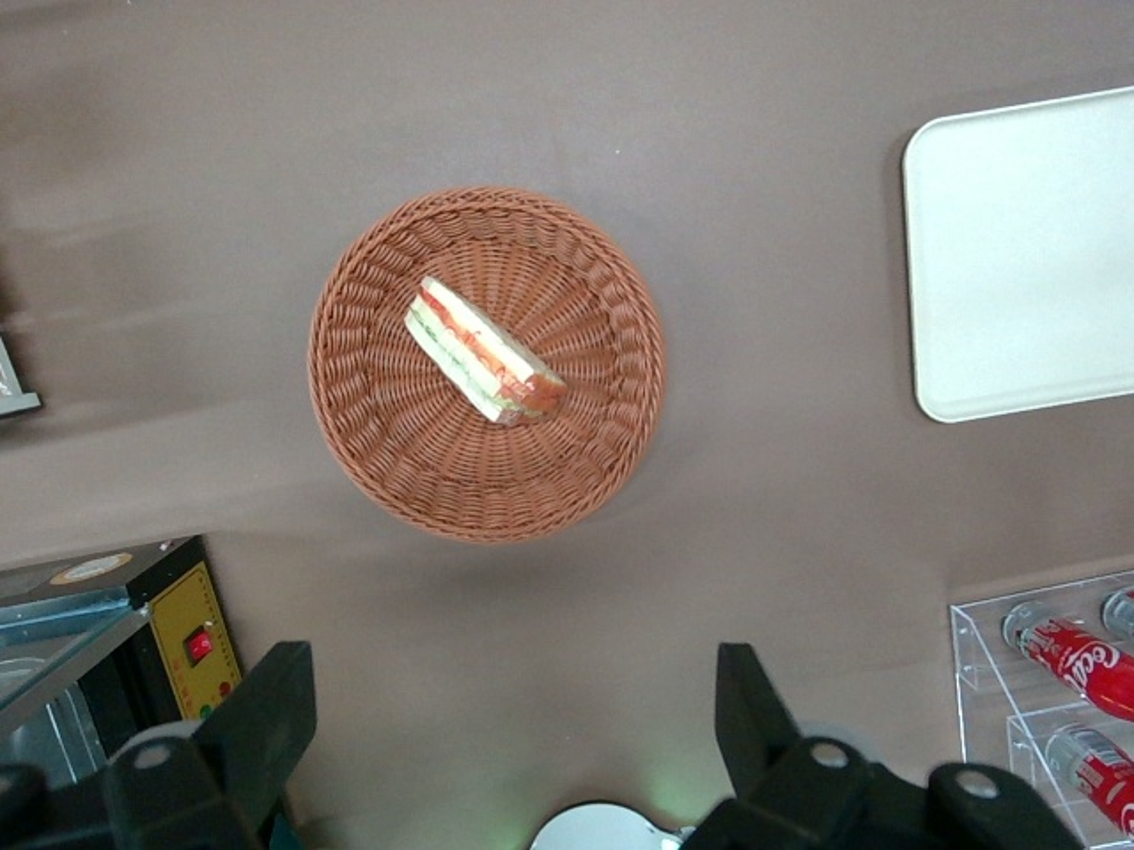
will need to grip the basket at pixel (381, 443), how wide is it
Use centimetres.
29
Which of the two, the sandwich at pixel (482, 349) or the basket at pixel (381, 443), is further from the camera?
basket
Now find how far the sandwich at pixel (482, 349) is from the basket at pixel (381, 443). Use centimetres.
16
